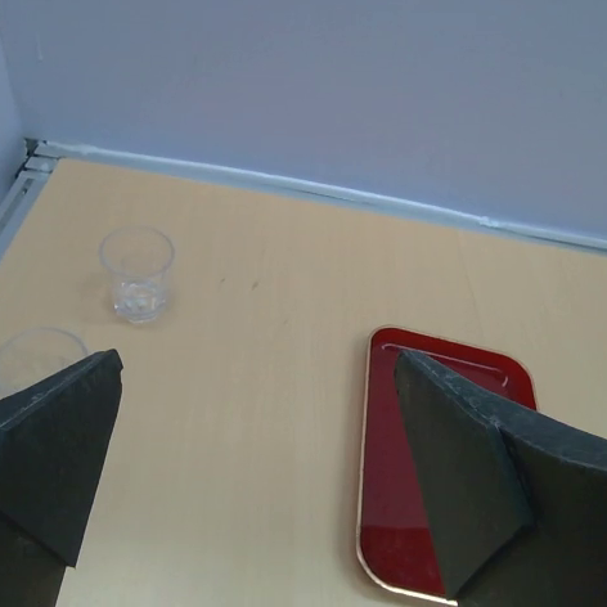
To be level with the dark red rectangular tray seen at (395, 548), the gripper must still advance 13 mm.
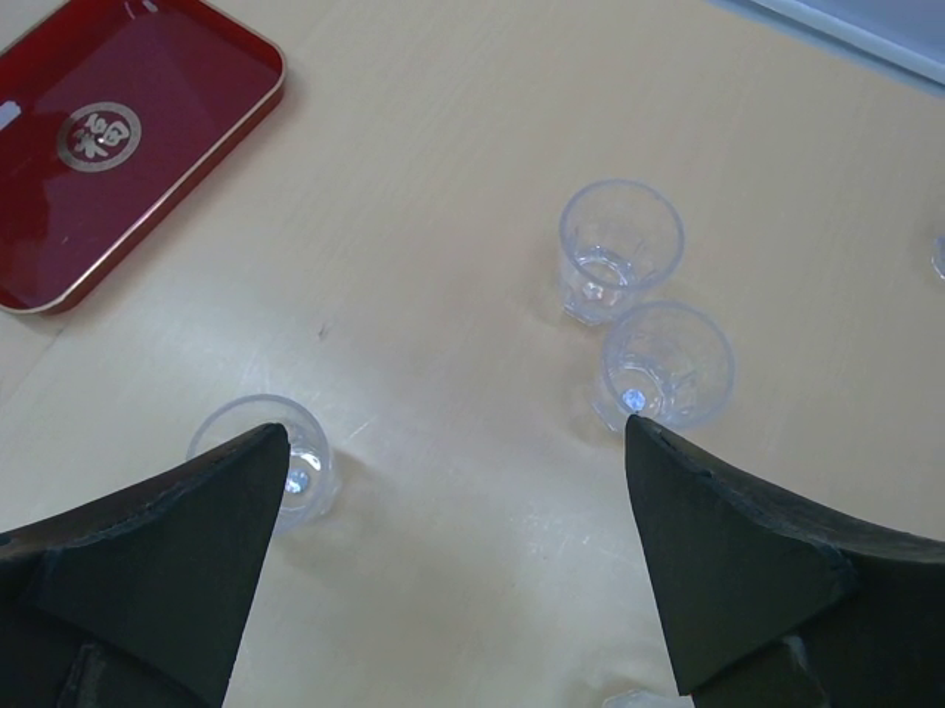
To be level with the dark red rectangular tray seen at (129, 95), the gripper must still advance 312 mm.
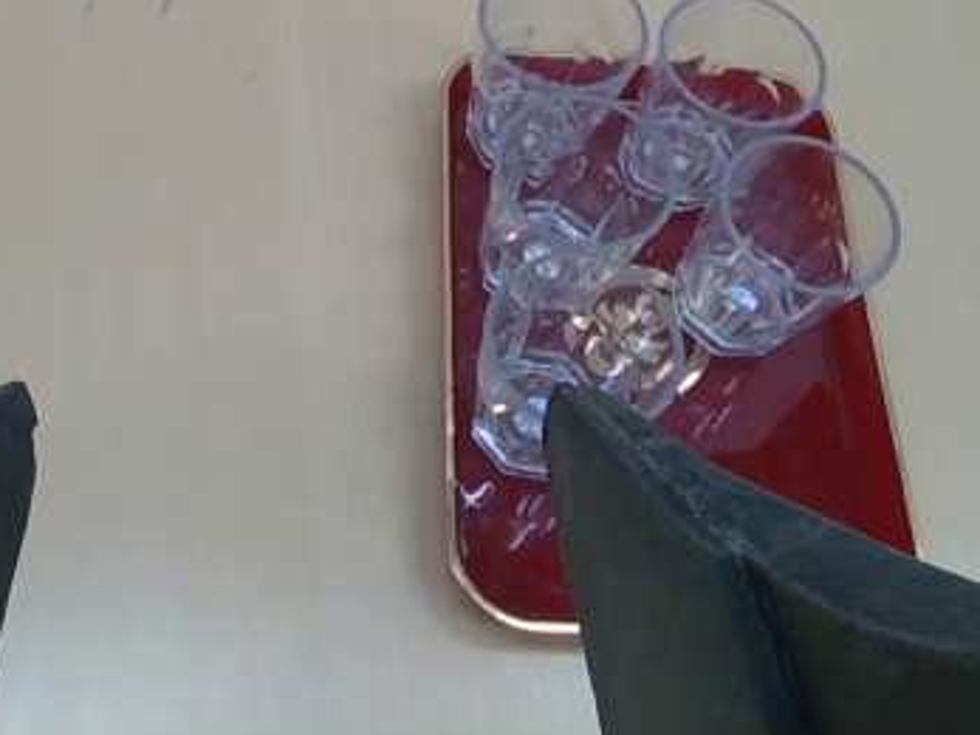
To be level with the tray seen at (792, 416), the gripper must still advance 137 mm.
